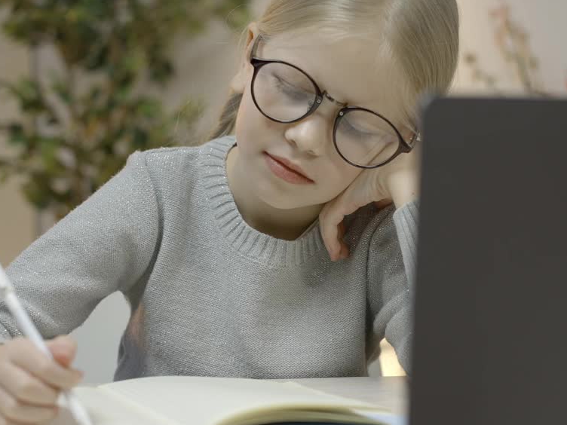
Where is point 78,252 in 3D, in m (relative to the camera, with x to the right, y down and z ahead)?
(-0.24, 0.05, 1.07)

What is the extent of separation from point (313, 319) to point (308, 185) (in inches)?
8.3

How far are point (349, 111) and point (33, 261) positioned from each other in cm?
40

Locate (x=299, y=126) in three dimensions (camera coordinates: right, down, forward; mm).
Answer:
(18, -94, 1001)

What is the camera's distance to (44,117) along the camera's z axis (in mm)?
3242

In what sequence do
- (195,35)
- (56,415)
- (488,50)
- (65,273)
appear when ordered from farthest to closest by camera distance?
(195,35)
(488,50)
(65,273)
(56,415)

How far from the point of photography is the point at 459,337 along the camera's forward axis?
1.62 ft

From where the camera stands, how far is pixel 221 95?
3059 mm

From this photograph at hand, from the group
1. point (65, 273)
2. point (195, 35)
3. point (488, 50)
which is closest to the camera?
point (65, 273)

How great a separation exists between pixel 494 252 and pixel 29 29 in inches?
99.5

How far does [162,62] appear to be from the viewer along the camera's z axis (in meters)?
3.06

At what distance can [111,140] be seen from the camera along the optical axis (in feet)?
9.07

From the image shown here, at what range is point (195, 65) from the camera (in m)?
3.15

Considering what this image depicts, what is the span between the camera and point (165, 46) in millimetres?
3027

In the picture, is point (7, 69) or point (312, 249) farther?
point (7, 69)

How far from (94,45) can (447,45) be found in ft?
6.46

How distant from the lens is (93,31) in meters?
2.84

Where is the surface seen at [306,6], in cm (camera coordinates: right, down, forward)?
(3, -24, 107)

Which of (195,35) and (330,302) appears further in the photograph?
(195,35)

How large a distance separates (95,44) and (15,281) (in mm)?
2013

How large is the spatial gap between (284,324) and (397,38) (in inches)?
15.4

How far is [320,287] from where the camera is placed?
1.20 metres

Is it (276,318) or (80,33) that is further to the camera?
(80,33)
